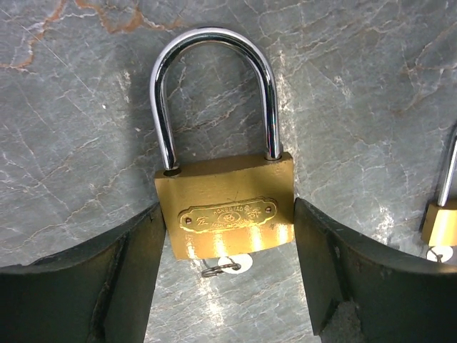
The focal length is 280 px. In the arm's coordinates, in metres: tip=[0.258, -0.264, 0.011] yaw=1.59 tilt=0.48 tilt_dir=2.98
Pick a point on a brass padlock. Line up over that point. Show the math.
Brass padlock: pixel (227, 206)
Where the gripper would land: (229, 207)
Offset right in the picture ≈ -0.002 m
Offset up in the picture ≈ 0.007 m
Picture right, in the arm's axes = (cos(yaw), sin(yaw)) = (cos(1.59), sin(1.59)) = (-0.019, 1.000)
Picture up, in the arm's axes = (-sin(yaw), cos(yaw)) = (-1.000, -0.019)
Move = offset right × picture right + offset up × picture up = -0.002 × (-0.019, 1.000) + 0.007 × (-1.000, -0.019) = (-0.007, -0.002) m
Goal = tip + move = (0.258, -0.264) + (-0.007, -0.002) = (0.251, -0.266) m
Distance to move = √((-0.007)² + (-0.002)²) = 0.007 m
Lined up before moving (within 0.02 m)? 0.007 < 0.02, so yes
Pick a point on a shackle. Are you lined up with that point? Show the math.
Shackle: pixel (198, 36)
Where the gripper would land: (229, 207)
Offset right in the picture ≈ -0.011 m
Offset up in the picture ≈ 0.082 m
Picture right, in the arm's axes = (cos(yaw), sin(yaw)) = (cos(1.59), sin(1.59)) = (-0.019, 1.000)
Picture up, in the arm's axes = (-sin(yaw), cos(yaw)) = (-1.000, -0.019)
Move = offset right × picture right + offset up × picture up = -0.011 × (-0.019, 1.000) + 0.082 × (-1.000, -0.019) = (-0.082, -0.013) m
Goal = tip + move = (0.258, -0.264) + (-0.082, -0.013) = (0.176, -0.277) m
Distance to move = √((-0.082)² + (-0.013)²) = 0.083 m
Lined up (within 0.02 m)? 0.083 ≥ 0.02, so no
